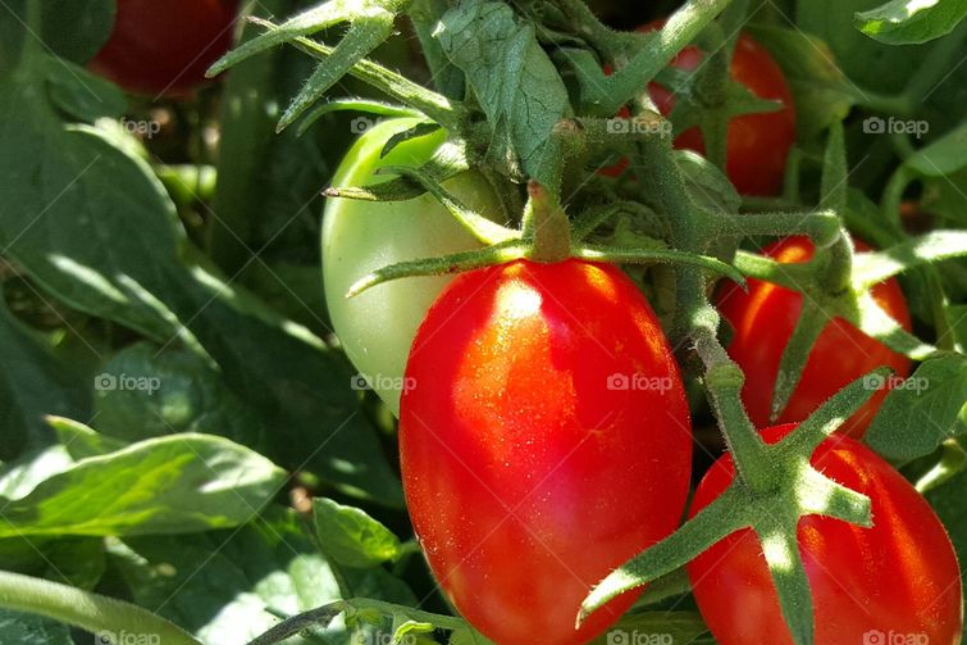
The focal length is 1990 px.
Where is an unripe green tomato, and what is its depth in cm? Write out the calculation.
Location: (384, 245)
Opposite edges: (369, 384), (413, 119)
Size in pixels = sqrt((413 - 369)^2 + (384 - 119)^2) = 269 px
Physical size ≈ 4.8 cm
Depth = focal length * physical size / size in pixels = 1990 * 4.8 / 269 = 35.5 cm
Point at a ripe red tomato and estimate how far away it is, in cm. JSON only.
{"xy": [542, 444], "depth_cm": 31.7}
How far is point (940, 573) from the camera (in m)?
0.343
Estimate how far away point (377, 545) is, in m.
0.391
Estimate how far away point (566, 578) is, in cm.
32.2
